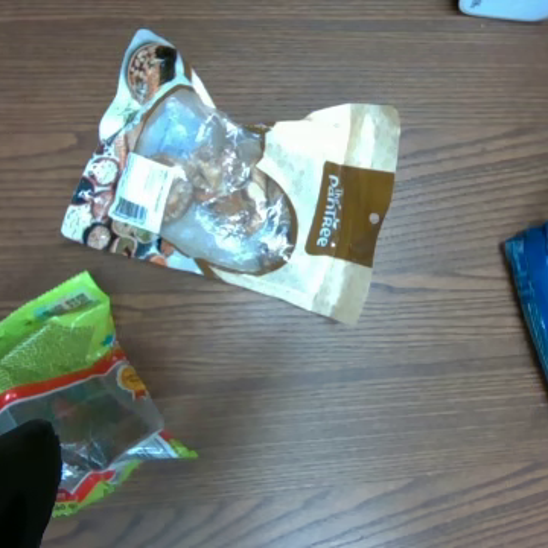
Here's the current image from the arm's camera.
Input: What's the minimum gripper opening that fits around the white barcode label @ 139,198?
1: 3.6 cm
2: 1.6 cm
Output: 1: 3.6 cm
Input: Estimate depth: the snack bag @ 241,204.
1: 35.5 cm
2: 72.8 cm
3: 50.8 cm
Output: 1: 35.5 cm
